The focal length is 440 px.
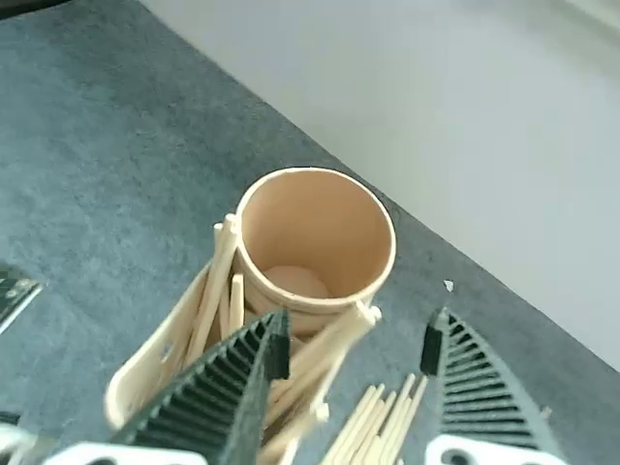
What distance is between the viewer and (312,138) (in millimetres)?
491

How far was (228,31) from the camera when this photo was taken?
1.576 ft

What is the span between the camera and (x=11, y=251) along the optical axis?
34.8cm

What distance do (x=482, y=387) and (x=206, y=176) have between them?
0.384 m

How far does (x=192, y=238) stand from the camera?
391 millimetres

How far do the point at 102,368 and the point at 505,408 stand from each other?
0.306 metres

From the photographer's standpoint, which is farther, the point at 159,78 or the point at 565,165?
the point at 159,78

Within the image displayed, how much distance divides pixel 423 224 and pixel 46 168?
36.7cm

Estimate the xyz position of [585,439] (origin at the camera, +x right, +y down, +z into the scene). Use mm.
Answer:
(222, 174, 367)

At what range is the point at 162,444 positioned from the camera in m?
0.077

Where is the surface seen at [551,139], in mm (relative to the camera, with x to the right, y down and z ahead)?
(173, -70, 329)

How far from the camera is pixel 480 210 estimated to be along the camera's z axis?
1.330 feet

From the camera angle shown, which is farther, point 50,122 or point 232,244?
point 50,122

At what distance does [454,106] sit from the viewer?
0.362m

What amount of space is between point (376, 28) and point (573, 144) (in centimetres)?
18.1

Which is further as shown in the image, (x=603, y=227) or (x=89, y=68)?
(x=89, y=68)

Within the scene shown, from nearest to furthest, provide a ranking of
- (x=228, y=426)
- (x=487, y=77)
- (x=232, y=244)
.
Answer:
1. (x=228, y=426)
2. (x=232, y=244)
3. (x=487, y=77)

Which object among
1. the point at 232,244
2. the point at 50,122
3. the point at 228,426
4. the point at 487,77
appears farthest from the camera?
the point at 50,122

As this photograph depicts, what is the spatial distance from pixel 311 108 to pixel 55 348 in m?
0.320

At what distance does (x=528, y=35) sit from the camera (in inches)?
11.70

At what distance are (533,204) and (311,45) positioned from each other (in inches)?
9.82

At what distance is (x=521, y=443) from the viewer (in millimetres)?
77

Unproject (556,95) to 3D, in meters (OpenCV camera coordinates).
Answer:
(0.166, -0.097, 0.309)
